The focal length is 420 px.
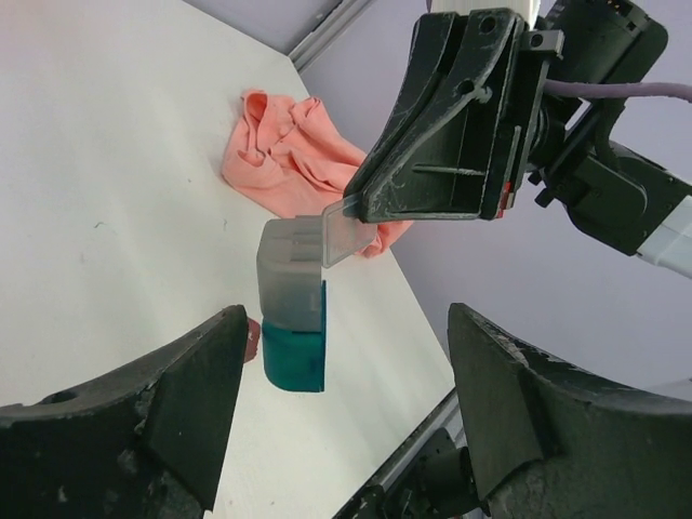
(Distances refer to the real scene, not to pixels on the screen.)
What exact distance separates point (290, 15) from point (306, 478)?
0.794m

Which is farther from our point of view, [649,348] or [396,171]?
[649,348]

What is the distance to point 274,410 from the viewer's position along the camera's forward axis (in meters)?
0.386

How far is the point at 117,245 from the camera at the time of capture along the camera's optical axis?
0.345 meters

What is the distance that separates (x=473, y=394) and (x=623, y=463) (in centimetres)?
6.5

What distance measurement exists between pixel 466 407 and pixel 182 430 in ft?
0.260

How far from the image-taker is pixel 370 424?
0.480m

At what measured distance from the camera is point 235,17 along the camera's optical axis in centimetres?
74.3

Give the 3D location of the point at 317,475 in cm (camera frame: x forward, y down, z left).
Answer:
(38.7, 20.0, 3.3)

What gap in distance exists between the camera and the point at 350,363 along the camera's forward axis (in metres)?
0.508

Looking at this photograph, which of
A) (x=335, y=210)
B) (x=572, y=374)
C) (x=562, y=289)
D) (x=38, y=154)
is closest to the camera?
(x=572, y=374)

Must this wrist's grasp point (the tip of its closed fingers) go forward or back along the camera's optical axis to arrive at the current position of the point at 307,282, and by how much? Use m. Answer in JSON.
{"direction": "back", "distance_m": 0.020}

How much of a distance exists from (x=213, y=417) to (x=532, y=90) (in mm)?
207

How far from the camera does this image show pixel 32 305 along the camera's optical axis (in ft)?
0.904

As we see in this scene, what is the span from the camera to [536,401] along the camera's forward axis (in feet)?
0.258

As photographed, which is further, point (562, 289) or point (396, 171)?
point (562, 289)

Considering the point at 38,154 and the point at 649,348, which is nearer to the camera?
the point at 38,154

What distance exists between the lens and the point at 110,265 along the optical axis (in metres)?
0.332

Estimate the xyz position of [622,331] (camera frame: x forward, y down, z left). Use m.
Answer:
(0.647, 0.112, -0.418)

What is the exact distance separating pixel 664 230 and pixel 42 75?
512 mm

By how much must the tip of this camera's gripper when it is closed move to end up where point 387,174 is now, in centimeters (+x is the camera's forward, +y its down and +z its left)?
(2.9, -5.5, -1.7)

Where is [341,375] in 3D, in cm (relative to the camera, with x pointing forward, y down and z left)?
(48.3, 13.4, 1.3)

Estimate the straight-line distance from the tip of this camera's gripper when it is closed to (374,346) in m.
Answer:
0.431

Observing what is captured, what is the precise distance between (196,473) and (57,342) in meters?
0.238

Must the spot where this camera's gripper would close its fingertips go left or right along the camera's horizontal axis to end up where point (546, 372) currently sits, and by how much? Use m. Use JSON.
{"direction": "right", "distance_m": 0.042}

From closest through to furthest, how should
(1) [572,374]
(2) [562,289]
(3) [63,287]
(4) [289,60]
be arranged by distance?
(1) [572,374], (3) [63,287], (2) [562,289], (4) [289,60]

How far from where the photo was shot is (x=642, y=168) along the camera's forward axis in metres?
0.264
